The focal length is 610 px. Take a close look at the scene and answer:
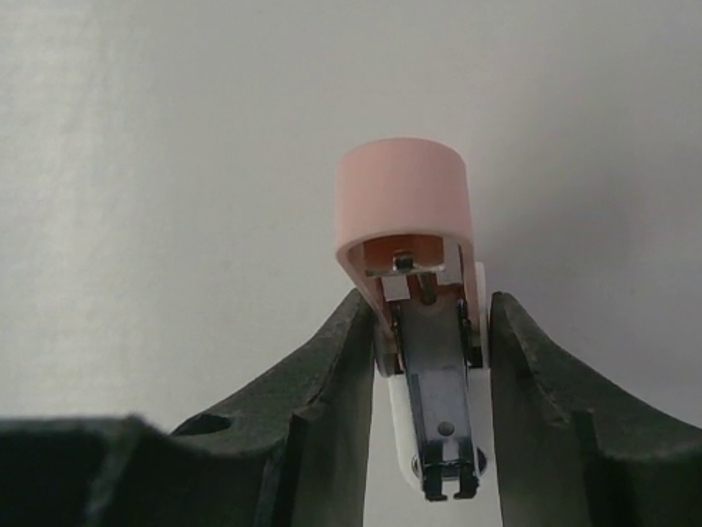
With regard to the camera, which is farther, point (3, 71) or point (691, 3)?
point (3, 71)

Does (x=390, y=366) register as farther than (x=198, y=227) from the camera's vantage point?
No

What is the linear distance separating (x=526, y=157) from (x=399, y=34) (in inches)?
1.84

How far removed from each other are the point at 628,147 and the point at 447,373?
3.15 inches

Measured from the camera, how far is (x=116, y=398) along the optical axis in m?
0.185

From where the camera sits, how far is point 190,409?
0.603ft

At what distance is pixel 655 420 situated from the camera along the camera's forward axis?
69 millimetres

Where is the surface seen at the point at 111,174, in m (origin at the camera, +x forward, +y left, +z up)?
(0.173, 0.063, 0.024)

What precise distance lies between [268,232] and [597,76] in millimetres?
98

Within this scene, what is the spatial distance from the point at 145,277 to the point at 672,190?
147mm

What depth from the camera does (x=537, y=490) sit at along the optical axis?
6.7 cm

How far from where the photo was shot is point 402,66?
6.26 inches

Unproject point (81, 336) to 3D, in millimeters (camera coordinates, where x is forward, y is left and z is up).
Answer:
(183, 73, -20)

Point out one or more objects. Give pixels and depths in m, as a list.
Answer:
- stapler [402, 197]: 0.094 m

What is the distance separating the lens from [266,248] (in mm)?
172

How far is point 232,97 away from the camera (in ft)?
0.543

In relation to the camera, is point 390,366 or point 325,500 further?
point 390,366

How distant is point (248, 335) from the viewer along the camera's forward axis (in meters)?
0.178
